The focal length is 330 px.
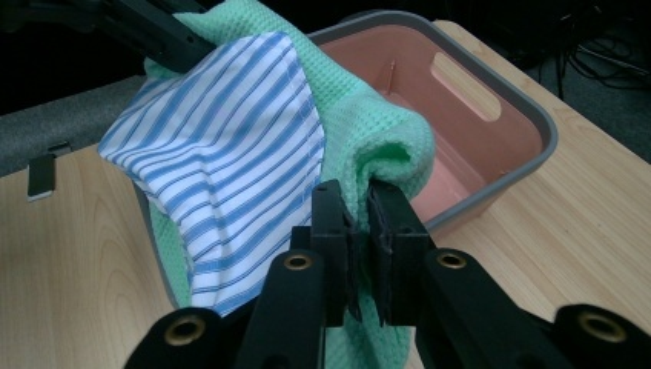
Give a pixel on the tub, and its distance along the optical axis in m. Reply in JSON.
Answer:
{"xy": [492, 131], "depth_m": 0.278}

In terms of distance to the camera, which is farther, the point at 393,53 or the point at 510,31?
the point at 510,31

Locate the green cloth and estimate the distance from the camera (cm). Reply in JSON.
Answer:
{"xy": [376, 145], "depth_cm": 9.5}

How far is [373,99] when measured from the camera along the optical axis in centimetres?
11.7

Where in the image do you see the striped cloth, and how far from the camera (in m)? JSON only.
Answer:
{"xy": [229, 145], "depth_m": 0.145}

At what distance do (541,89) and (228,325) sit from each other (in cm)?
43.8

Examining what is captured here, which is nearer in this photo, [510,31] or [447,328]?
[447,328]

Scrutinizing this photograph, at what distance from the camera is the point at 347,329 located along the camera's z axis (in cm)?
8.7

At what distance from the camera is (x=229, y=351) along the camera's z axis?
0.191 feet

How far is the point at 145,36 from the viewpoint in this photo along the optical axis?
137 millimetres

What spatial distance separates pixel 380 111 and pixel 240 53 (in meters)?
0.07

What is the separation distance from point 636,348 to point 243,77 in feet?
0.44

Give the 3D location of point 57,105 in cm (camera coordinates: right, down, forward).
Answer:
(-105.3, -31.0, 130.4)

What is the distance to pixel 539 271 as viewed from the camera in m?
0.26

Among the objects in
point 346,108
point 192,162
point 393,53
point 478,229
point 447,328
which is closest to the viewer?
point 447,328

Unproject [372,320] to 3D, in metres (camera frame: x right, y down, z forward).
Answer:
(0.013, 0.036, 0.088)

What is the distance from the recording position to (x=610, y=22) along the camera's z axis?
1.51 metres

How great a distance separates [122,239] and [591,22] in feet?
6.22

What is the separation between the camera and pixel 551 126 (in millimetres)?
228

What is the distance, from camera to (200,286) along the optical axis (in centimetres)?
11.6
